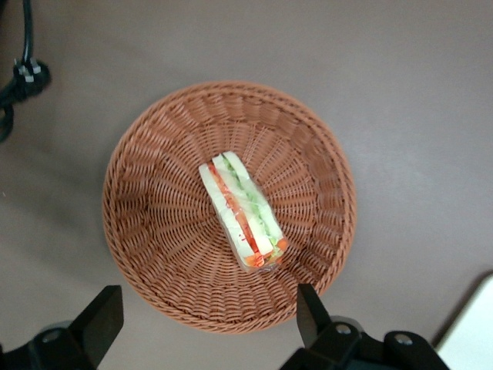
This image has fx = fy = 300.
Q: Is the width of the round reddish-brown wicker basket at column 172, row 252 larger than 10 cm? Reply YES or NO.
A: YES.
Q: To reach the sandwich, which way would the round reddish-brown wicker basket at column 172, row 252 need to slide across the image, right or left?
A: Right.
